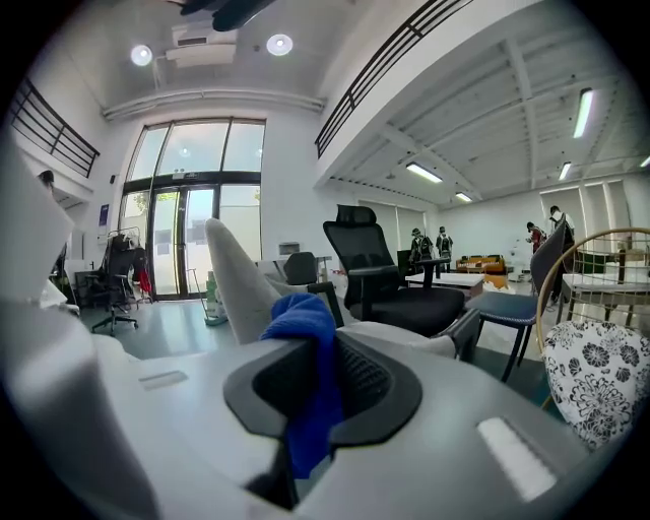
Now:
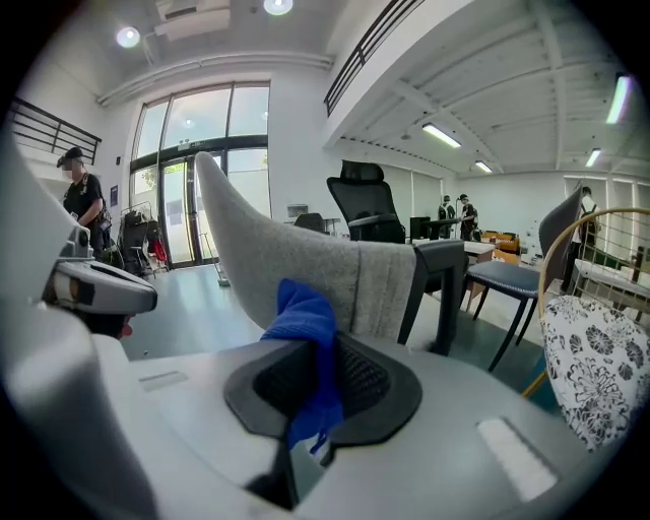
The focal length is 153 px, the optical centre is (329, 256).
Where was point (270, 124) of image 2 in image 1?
[264, 162]
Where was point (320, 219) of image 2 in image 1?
[312, 258]
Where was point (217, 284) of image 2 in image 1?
[204, 323]
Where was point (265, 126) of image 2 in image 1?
[259, 163]
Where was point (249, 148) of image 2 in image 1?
[242, 184]
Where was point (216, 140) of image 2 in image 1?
[211, 173]
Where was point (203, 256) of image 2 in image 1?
[189, 290]
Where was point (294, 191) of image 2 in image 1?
[286, 229]
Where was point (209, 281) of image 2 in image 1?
[195, 318]
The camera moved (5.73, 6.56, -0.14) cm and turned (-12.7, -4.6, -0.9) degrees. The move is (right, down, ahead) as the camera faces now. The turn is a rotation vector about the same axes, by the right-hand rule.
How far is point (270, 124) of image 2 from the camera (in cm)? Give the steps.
Match in image 1: (264, 162)
Lens distortion: too large to triangulate
Depth ~ 243.1 cm
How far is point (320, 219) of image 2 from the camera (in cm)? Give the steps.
Match in image 1: (312, 258)
Lens distortion: small
With the camera's turn undone = (312, 258) rotated by (12.7, 4.6, 0.9) degrees = (324, 224)
Disparity in y = 224 - 219 = 5 px, too small to triangulate
Depth ~ 187.8 cm
